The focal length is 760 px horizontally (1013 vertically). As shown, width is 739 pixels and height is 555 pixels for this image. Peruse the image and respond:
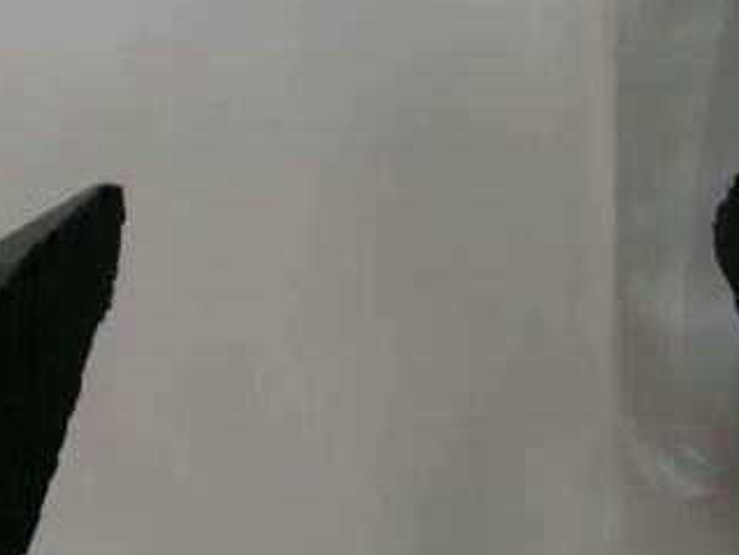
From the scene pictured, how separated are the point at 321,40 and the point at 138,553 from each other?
1.055 feet

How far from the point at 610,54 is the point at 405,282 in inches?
6.42

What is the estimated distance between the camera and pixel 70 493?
0.566m

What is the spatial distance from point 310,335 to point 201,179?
0.348 feet

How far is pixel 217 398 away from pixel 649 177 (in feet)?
0.993

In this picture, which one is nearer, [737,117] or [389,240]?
[737,117]

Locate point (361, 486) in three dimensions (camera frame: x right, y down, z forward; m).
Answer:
(-0.006, 0.108, 0.534)

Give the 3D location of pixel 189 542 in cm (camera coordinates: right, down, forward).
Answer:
(-13.3, 14.5, 56.4)

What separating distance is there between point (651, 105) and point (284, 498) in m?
0.314

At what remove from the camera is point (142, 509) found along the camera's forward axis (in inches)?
22.12

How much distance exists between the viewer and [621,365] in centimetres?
48.4

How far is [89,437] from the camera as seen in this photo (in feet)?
1.811

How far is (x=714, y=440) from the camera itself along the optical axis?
444 millimetres

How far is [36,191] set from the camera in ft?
1.665

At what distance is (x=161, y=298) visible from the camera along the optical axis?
51.7 cm

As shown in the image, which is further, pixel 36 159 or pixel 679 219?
pixel 36 159

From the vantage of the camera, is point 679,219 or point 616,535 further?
point 616,535

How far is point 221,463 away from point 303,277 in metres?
0.124

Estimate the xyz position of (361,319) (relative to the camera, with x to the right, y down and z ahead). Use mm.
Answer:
(-6, 20, 503)

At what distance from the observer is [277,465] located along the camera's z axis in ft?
1.765

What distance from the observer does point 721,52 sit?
0.405 metres
